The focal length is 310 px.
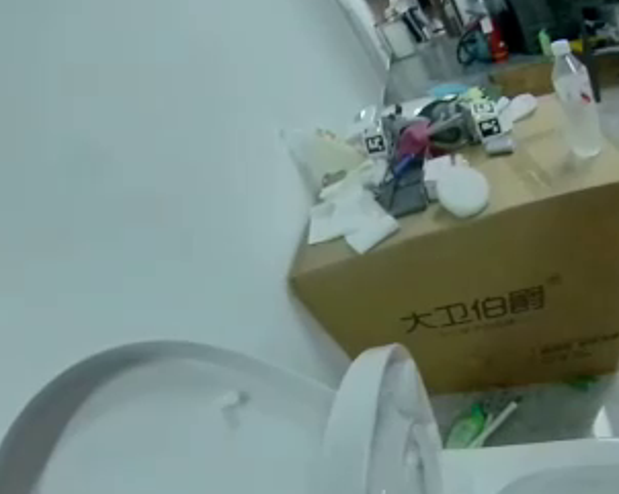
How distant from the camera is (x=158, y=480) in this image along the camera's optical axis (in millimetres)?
188

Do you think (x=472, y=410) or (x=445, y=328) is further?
(x=472, y=410)

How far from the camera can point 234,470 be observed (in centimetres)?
23.8

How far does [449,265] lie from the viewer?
23.79 inches

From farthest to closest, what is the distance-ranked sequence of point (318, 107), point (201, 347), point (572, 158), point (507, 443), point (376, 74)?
point (376, 74) > point (318, 107) > point (507, 443) > point (572, 158) > point (201, 347)

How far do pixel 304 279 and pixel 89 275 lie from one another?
0.460 m

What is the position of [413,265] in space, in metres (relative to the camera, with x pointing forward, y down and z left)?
(0.633, 0.032, -0.214)

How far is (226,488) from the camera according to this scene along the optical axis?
0.220 metres

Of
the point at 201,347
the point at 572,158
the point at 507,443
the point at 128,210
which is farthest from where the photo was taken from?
the point at 507,443

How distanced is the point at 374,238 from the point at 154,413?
1.773ft

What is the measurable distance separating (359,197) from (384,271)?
21.7 cm

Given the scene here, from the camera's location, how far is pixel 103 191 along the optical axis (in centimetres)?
44.6

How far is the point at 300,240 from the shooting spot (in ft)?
2.888

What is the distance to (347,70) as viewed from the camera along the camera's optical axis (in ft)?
7.018

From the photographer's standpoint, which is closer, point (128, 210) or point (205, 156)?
point (128, 210)

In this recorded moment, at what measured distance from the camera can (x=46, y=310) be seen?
12.31 inches

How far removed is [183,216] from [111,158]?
0.155m

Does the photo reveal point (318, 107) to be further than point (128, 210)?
Yes

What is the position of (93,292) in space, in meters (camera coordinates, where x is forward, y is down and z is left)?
(0.374, 0.043, 0.290)

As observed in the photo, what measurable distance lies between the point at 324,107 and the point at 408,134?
29.57 inches

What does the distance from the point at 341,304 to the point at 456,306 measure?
27.5 centimetres

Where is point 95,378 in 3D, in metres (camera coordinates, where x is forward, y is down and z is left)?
(0.200, 0.089, 0.170)

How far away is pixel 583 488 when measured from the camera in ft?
0.929
